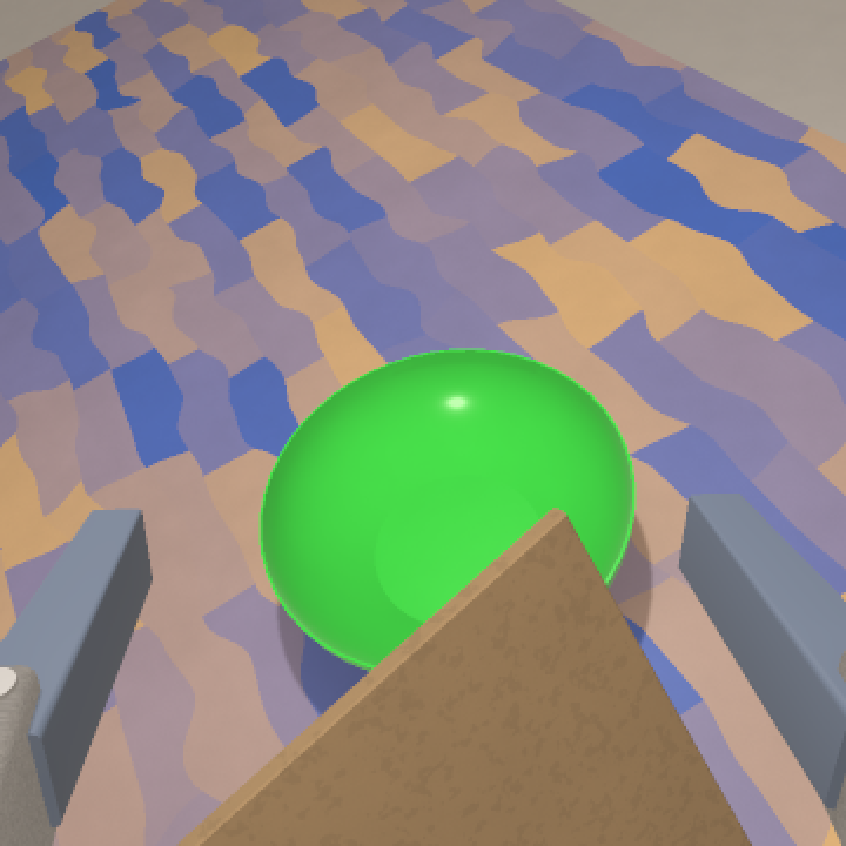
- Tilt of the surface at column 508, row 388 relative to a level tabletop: 61 degrees
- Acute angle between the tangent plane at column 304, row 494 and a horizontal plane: 57 degrees
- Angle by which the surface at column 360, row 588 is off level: 33 degrees
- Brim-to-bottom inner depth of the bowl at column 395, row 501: 5.0 cm
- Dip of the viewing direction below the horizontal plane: 51 degrees
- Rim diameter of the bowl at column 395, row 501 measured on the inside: 16.3 cm
